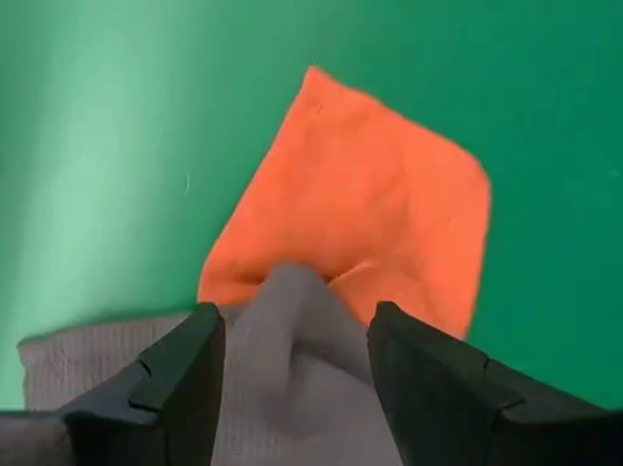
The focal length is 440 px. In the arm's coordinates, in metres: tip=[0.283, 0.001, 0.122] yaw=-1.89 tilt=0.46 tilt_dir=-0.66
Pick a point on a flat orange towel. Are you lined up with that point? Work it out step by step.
Flat orange towel: pixel (361, 216)
Spot straight below the gripper: (240, 305)
Error right in the picture ≈ 0.064 m
Error up in the picture ≈ 0.045 m
Picture right, in the arm's axes = (cos(yaw), sin(yaw)) = (cos(-1.89), sin(-1.89)) = (-0.314, -0.949)
Picture up, in the arm's axes = (-sin(yaw), cos(yaw)) = (0.949, -0.314)
Move = error right · picture right + error up · picture up = 0.064 · (-0.314, -0.949) + 0.045 · (0.949, -0.314) = (0.023, -0.075) m
Target = tip + move = (0.283, 0.001) + (0.023, -0.075) = (0.306, -0.074) m
Length of the move = √(0.023² + (-0.075)²) = 0.078 m
Lined up (within 0.02 m)? 0.078 ≥ 0.02, so no
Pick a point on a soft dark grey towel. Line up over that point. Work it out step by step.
Soft dark grey towel: pixel (290, 345)
Spot straight below the gripper: (240, 305)
Error right in the picture ≈ 0.024 m
Error up in the picture ≈ -0.019 m
Picture right, in the arm's axes = (cos(yaw), sin(yaw)) = (cos(-1.89), sin(-1.89)) = (-0.314, -0.949)
Picture up, in the arm's axes = (-sin(yaw), cos(yaw)) = (0.949, -0.314)
Move = error right · picture right + error up · picture up = 0.024 · (-0.314, -0.949) + (-0.019) · (0.949, -0.314) = (-0.026, -0.017) m
Target = tip + move = (0.283, 0.001) + (-0.026, -0.017) = (0.257, -0.016) m
Length of the move = √((-0.026)² + (-0.017)²) = 0.031 m
Lined up to begin with (within 0.02 m)? 0.031 ≥ 0.02, so no
